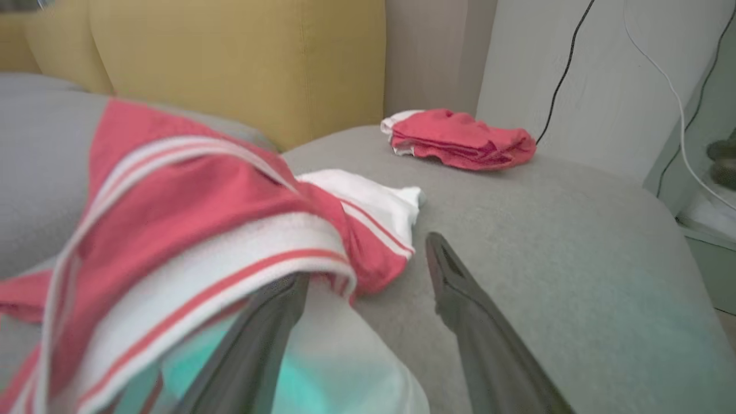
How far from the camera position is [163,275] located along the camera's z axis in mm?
80

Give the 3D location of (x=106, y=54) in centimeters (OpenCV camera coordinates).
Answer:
(-100.4, -63.2, 101.8)

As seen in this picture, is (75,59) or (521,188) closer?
(521,188)

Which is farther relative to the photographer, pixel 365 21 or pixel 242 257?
pixel 365 21

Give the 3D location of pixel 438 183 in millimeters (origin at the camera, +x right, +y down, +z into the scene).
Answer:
(74, -38, 297)

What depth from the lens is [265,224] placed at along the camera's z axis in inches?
3.70

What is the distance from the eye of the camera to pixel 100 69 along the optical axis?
1111 millimetres

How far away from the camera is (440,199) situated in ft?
0.89

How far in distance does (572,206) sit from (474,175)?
0.10 metres

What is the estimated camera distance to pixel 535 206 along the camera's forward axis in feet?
0.89

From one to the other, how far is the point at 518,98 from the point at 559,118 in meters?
0.13

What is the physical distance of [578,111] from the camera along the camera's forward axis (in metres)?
0.74

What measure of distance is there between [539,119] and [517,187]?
2.222 feet

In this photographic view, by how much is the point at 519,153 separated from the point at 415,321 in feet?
0.97

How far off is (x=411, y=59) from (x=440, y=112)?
423 mm

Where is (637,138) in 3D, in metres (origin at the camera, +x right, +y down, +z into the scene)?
(0.685, -0.205, 0.684)

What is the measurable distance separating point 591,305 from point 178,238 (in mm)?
228

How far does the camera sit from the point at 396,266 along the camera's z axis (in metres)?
0.16

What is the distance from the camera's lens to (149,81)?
0.90 m

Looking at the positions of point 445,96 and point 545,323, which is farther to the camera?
point 445,96

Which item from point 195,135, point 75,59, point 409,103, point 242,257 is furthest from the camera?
point 75,59

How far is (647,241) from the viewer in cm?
23.9

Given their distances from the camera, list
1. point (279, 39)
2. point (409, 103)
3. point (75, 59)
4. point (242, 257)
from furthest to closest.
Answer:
point (75, 59) → point (409, 103) → point (279, 39) → point (242, 257)
